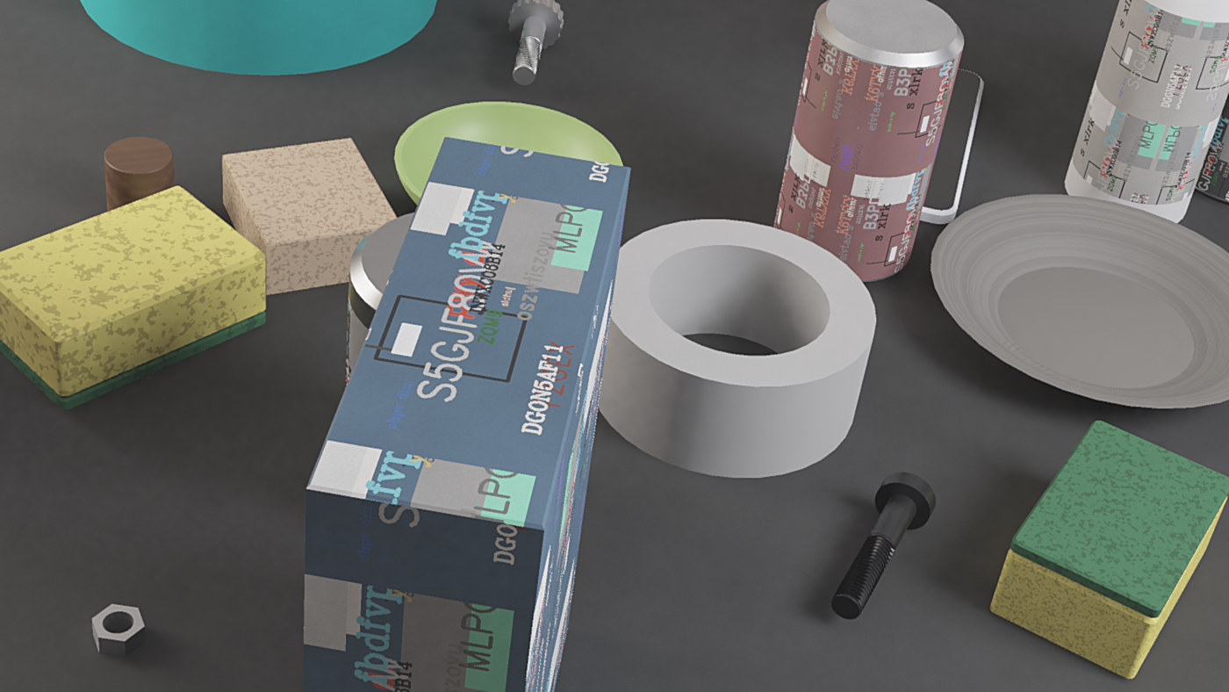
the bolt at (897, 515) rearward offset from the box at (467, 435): 10.6 inches
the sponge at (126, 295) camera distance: 30.1 inches
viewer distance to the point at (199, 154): 36.1 inches
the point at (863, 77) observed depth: 32.4 inches
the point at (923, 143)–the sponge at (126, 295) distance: 13.7 inches
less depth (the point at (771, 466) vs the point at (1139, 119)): The point at (771, 466)
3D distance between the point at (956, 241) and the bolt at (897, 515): 7.7 inches
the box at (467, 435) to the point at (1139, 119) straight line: 21.6 inches
